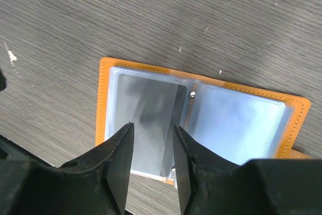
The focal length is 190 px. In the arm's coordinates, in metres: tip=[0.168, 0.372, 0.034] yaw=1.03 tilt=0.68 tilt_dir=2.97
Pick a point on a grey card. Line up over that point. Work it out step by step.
Grey card: pixel (152, 101)
Where the gripper would land: (155, 124)
Gap right in the image ≈ -0.002 m
Gap up in the image ≈ 0.020 m
Image right, in the arm's axes = (cos(yaw), sin(yaw)) = (cos(1.03), sin(1.03)) = (0.515, 0.857)
Image up, in the arm's axes = (-sin(yaw), cos(yaw)) = (-0.857, 0.515)
Move = gap right × image right + gap up × image up = -0.002 × (0.515, 0.857) + 0.020 × (-0.857, 0.515) = (-0.018, 0.009) m
Goal = tip + move = (0.168, 0.372) + (-0.018, 0.009) = (0.150, 0.381) m
Length of the move = √((-0.018)² + 0.009²) = 0.02012 m
Already lined up (within 0.02 m)? 0.02012 ≥ 0.02, so no
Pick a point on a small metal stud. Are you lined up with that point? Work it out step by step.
Small metal stud: pixel (192, 94)
Where the gripper would land: (155, 124)
Gap right in the image ≈ 0.029 m
Gap up in the image ≈ 0.027 m
Image right, in the arm's axes = (cos(yaw), sin(yaw)) = (cos(1.03), sin(1.03)) = (0.515, 0.857)
Image up, in the arm's axes = (-sin(yaw), cos(yaw)) = (-0.857, 0.515)
Move = gap right × image right + gap up × image up = 0.029 × (0.515, 0.857) + 0.027 × (-0.857, 0.515) = (-0.008, 0.039) m
Goal = tip + move = (0.168, 0.372) + (-0.008, 0.039) = (0.160, 0.411) m
Length of the move = √((-0.008)² + 0.039²) = 0.040 m
Lined up (within 0.02 m)? 0.040 ≥ 0.02, so no
